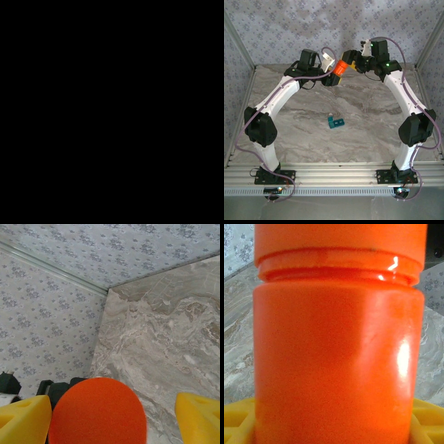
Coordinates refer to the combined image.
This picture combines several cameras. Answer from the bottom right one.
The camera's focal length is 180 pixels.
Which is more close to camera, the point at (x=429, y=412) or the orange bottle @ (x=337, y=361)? The orange bottle @ (x=337, y=361)
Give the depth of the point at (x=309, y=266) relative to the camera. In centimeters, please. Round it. 5 centimeters
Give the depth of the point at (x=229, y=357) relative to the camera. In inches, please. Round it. 14 inches
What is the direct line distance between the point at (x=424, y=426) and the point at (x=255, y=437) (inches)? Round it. 2 inches
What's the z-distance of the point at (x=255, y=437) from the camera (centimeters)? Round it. 6 centimeters
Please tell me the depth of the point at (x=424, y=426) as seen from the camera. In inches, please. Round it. 2 inches
